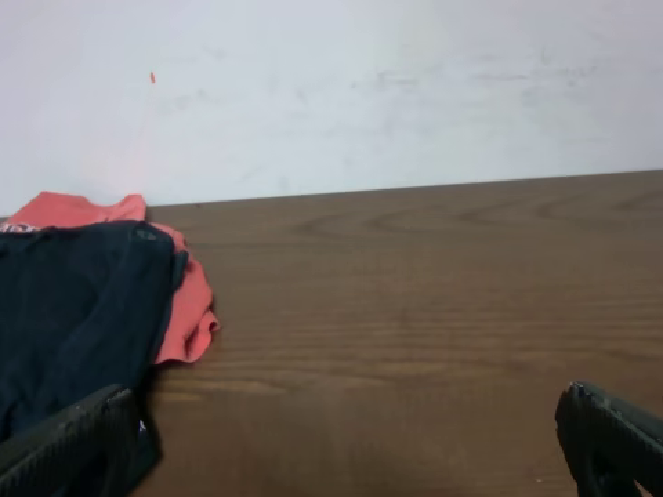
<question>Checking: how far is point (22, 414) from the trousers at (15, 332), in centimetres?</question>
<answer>About 8.0 cm, straight-line.</answer>
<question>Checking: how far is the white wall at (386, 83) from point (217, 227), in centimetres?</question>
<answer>About 27.4 cm, straight-line.</answer>
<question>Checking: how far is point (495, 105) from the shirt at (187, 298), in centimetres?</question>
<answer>About 44.5 cm, straight-line.</answer>
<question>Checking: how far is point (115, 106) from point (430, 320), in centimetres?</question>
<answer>About 46.0 cm, straight-line.</answer>
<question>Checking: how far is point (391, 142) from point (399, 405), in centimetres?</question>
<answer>About 38.1 cm, straight-line.</answer>
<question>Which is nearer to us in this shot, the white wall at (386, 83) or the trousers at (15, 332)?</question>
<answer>The trousers, it seems.</answer>
